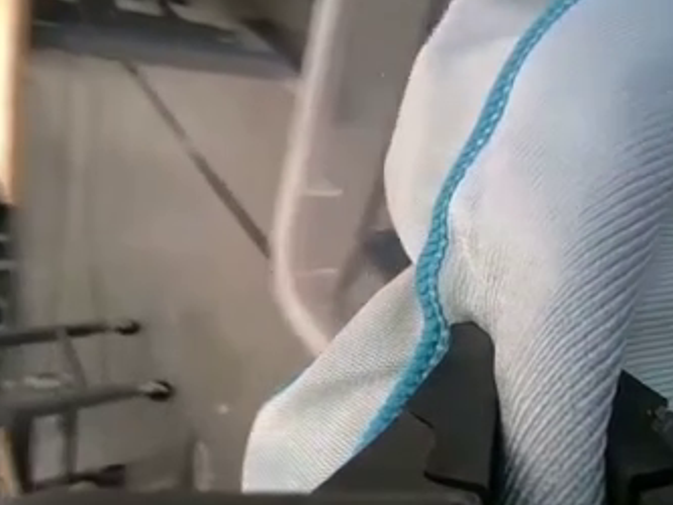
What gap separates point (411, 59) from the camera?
257 millimetres

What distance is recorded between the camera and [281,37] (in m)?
2.277

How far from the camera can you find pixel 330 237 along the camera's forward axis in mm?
286

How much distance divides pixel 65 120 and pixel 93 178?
27.86 inches

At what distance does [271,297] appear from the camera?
8.176 feet

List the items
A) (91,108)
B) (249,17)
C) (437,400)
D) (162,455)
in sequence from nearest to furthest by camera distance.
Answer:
(437,400)
(249,17)
(162,455)
(91,108)

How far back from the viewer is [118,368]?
4.060 m

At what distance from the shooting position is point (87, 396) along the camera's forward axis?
325.6cm

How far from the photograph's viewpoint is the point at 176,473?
341.6cm

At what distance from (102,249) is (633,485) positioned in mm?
4386

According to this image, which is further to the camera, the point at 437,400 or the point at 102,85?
the point at 102,85

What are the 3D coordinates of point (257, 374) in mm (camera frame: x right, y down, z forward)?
(-291, 474, 2628)

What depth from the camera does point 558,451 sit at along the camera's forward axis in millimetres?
71

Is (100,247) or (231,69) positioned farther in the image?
(100,247)

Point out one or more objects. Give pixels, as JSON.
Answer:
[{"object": "blue towel", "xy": [651, 186]}]

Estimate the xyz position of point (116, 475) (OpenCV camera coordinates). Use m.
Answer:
(-1.298, 1.349, 4.227)

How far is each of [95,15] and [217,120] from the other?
0.643 metres

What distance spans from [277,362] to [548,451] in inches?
97.00
